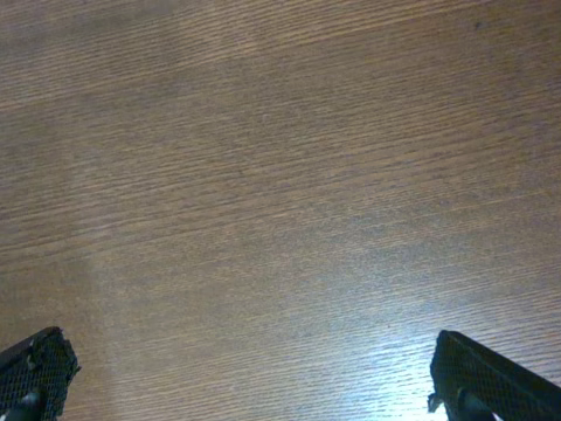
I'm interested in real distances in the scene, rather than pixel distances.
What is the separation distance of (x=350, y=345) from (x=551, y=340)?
0.132 m

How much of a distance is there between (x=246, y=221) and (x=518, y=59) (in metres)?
0.206

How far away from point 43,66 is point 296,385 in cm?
27.2

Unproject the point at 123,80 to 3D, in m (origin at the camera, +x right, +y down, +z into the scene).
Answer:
(-0.104, -0.086, 0.243)

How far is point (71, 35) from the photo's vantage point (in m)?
0.240

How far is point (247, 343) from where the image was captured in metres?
0.252

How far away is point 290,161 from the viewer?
25.0cm

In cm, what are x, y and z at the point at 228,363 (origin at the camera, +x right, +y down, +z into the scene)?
(-3.5, 10.2, 25.2)

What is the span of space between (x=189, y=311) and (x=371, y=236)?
0.426 feet

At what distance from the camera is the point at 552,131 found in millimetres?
259

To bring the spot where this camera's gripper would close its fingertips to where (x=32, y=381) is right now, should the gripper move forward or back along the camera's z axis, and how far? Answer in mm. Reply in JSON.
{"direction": "back", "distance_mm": 20}

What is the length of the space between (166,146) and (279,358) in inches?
6.29

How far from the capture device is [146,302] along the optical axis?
0.248 meters

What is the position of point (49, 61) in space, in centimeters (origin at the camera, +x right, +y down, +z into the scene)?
(-15.4, -10.0, 23.9)

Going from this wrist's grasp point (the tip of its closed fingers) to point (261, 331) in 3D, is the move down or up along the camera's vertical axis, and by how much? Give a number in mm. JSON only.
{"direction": "down", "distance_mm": 46}

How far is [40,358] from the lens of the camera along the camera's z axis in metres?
0.077

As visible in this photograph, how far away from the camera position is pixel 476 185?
0.258 metres

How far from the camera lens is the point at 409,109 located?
0.254m

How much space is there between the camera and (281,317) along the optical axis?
25.3cm

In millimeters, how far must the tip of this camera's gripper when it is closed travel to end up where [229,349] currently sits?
170

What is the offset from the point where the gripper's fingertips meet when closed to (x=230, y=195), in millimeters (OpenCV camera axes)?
(-25, -44, 154)
